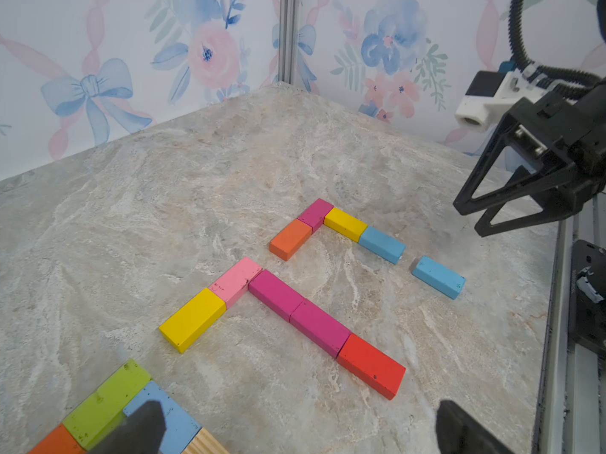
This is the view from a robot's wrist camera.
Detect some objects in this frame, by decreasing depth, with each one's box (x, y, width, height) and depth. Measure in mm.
yellow block: [324, 208, 44, 35], 411 mm
pink block: [298, 198, 36, 35], 411 mm
blue block: [358, 226, 48, 38], 383 mm
orange block: [269, 220, 43, 41], 368 mm
blue block: [412, 256, 54, 43], 358 mm
pink block: [249, 270, 55, 52], 318 mm
pink block: [209, 257, 54, 51], 318 mm
pink block: [290, 299, 61, 59], 292 mm
yellow block: [159, 288, 68, 65], 281 mm
red block: [337, 333, 69, 67], 270 mm
green block: [62, 359, 89, 92], 227 mm

